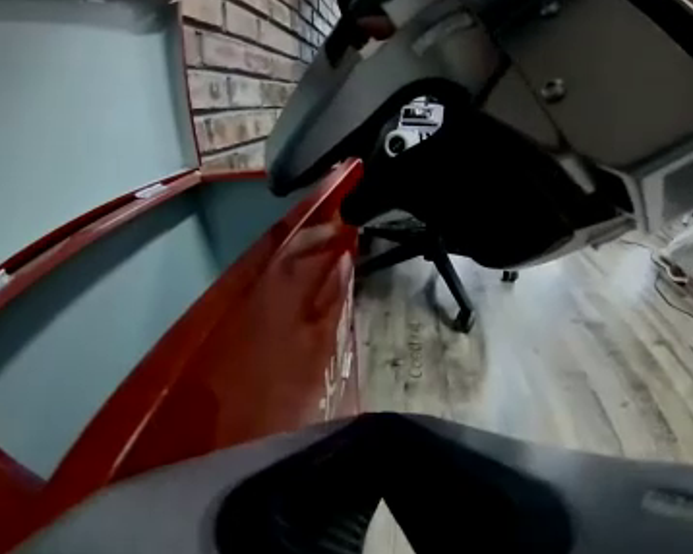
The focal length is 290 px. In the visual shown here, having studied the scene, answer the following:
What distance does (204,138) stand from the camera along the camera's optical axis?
1.169 ft

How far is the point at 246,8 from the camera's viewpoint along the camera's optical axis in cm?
37.8

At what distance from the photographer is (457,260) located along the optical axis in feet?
3.793

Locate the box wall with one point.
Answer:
(268, 347)

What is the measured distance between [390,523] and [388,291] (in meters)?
0.693

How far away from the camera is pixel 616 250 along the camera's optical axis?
1.206m

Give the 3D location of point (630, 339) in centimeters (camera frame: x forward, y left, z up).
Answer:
(68.6, -90.1, -20.9)

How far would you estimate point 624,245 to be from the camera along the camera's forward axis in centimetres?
126.4

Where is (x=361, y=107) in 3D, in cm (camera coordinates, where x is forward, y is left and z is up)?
(9.0, -0.4, 5.7)

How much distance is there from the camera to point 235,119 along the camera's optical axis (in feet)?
1.381

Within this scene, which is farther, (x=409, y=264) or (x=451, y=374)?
(x=409, y=264)

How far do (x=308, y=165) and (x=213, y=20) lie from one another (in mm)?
410

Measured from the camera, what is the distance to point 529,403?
1.889ft

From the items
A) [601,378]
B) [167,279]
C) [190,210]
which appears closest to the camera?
[167,279]

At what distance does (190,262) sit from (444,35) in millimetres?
331

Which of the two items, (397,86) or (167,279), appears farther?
(167,279)

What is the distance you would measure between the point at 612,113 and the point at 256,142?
560 millimetres

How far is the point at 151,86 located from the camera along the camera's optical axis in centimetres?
24.4
